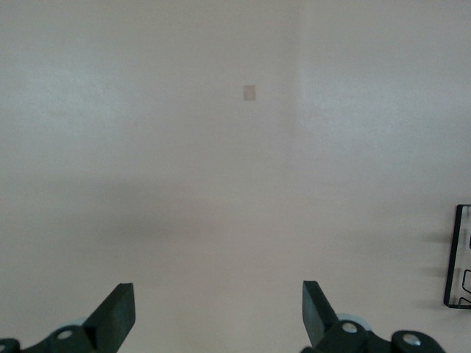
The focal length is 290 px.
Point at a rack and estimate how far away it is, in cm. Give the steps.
Location: (460, 257)
Edges: (457, 206), (457, 308)
Span in pixels = 308 - 206 = 102 px
Physical span ≈ 22.3 cm
Depth = focal length · physical span / span in pixels = 290 · 22.3 / 102 = 63.4 cm
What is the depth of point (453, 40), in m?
0.545
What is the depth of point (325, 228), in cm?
59.5
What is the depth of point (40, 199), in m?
0.590
